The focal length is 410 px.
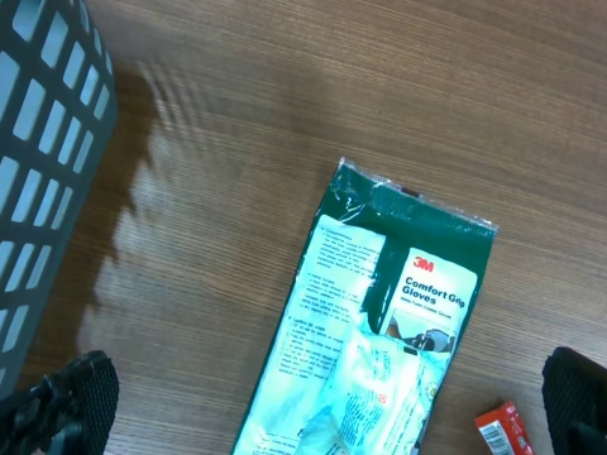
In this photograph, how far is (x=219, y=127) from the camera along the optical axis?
0.318m

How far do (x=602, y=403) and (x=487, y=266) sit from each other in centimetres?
26.5

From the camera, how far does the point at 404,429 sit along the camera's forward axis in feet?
0.833

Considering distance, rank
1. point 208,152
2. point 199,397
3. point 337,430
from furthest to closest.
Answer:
point 208,152 > point 199,397 > point 337,430

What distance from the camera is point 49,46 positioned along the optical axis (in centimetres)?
19.4

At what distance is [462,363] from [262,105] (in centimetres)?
25.2

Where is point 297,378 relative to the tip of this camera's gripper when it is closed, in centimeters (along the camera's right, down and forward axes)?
(-0.9, 7.0, 18.8)

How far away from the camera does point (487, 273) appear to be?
12.49 inches

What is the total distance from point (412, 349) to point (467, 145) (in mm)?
169

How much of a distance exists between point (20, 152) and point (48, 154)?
0.024m

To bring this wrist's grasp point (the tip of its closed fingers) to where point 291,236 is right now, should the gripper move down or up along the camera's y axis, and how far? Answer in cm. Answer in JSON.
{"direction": "up", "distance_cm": 2.7}

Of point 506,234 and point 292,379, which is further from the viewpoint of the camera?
point 506,234

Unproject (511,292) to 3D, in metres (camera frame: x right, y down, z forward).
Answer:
(0.166, 0.052, 0.316)

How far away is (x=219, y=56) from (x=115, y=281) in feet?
0.612

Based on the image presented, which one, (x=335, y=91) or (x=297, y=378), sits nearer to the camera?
(x=297, y=378)

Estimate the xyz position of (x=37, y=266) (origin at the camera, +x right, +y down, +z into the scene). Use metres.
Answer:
(-0.152, 0.022, 0.244)

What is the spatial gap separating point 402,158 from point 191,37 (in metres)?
0.191

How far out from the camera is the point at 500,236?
32.2 cm

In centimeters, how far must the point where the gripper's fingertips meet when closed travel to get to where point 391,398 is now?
18.2

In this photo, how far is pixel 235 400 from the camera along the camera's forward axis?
11.58 inches

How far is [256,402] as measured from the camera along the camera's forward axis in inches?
11.00

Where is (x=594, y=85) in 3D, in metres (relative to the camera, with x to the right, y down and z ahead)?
(0.259, -0.127, 0.345)

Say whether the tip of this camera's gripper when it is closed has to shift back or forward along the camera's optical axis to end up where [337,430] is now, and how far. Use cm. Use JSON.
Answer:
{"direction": "forward", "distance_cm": 16.8}

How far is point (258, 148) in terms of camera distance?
31.8 centimetres

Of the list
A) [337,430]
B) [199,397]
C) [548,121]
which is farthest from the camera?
[548,121]

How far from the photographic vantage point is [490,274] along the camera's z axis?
0.317m

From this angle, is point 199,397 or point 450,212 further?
point 450,212
